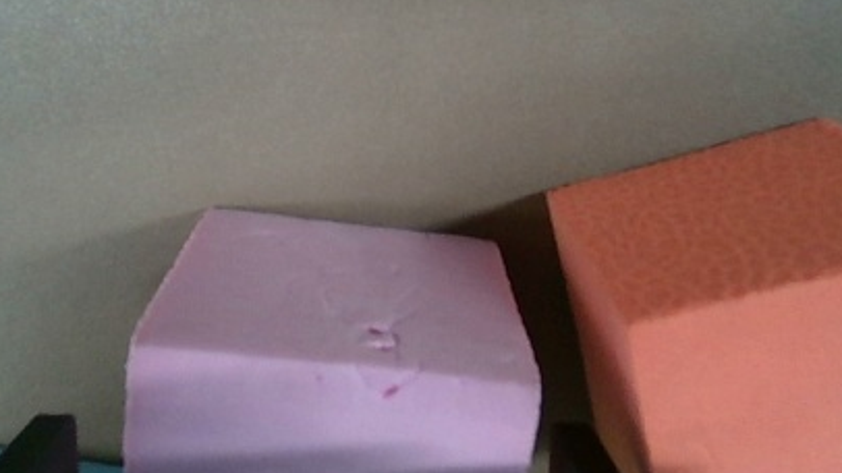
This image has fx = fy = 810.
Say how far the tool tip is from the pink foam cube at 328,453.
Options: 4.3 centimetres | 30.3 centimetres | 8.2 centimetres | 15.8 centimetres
4.3 centimetres
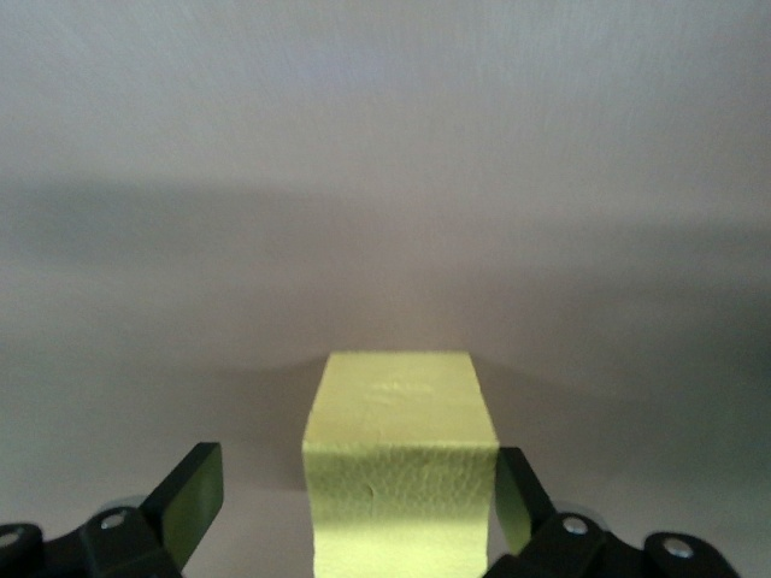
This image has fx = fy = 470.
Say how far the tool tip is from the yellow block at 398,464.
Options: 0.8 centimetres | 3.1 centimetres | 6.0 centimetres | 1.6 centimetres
3.1 centimetres
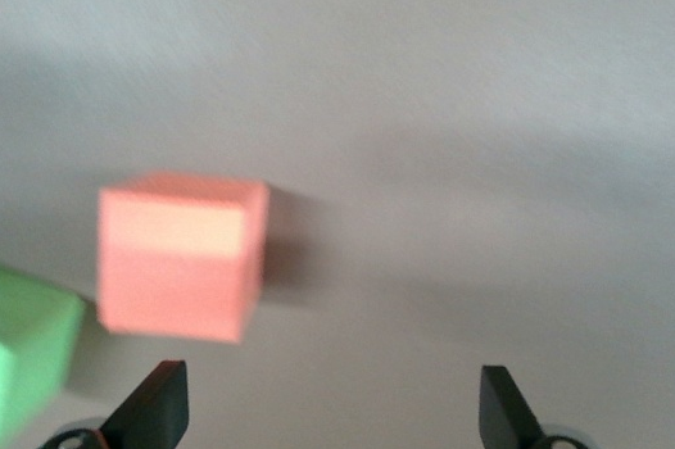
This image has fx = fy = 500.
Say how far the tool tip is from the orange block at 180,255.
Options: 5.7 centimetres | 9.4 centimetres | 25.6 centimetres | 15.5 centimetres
9.4 centimetres
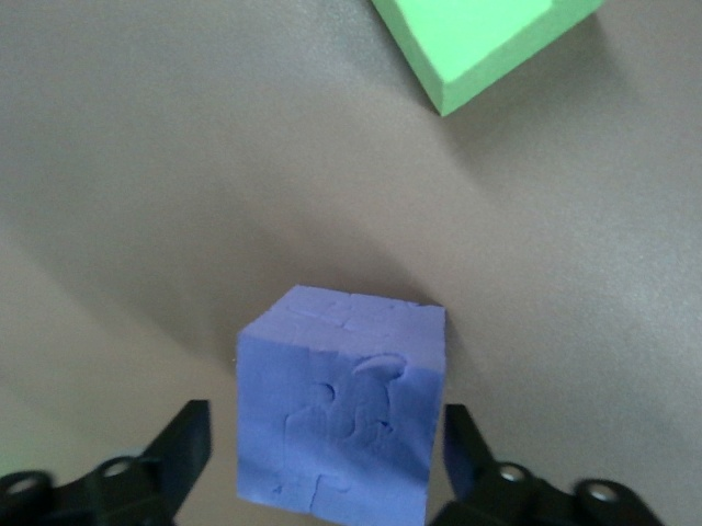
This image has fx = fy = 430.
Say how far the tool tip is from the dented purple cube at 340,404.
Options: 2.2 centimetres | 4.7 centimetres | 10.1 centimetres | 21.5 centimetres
4.7 centimetres
